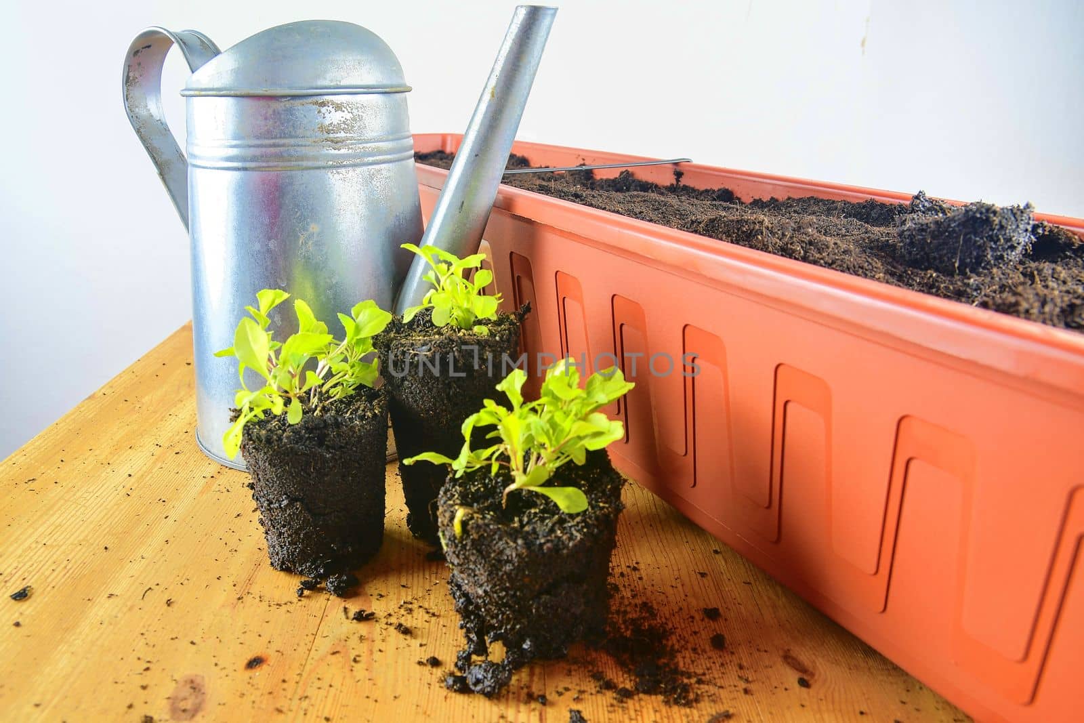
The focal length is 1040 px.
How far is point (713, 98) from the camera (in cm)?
94.6
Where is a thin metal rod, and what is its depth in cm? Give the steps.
Position in the image: (604, 164)
Endpoints: (504, 171), (691, 160)
Apparent size = √((691 - 504)² + (171 - 160)²) = 187 px
Physical size ≈ 12.2 cm
Distance from the camera = focal length × physical size / apparent size = 1040 × 12.2 / 187 = 67.9 cm
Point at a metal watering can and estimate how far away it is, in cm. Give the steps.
Position in the image: (280, 180)
Endpoints: (241, 466), (293, 24)
Apparent size = √((293 - 241)² + (466 - 24)²) = 445 px
Physical size ≈ 22.1 cm
Distance from the camera = focal length × physical size / apparent size = 1040 × 22.1 / 445 = 51.6 cm
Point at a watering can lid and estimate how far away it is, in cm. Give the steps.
Position in the image: (303, 64)
Endpoints: (190, 77), (395, 57)
Apparent size = √((395 - 190)² + (77 - 57)²) = 206 px
Physical size ≈ 9.8 cm
Distance from the camera = focal length × physical size / apparent size = 1040 × 9.8 / 206 = 49.5 cm
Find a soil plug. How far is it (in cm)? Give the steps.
Position in the image: (530, 522)
Endpoints: (491, 694), (559, 362)
Apparent size = √((559 - 491)² + (694 - 362)²) = 339 px
Physical size ≈ 13.3 cm
Distance from the camera = focal length × physical size / apparent size = 1040 × 13.3 / 339 = 40.8 cm
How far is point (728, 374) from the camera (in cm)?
44.6
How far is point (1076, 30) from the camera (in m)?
0.817
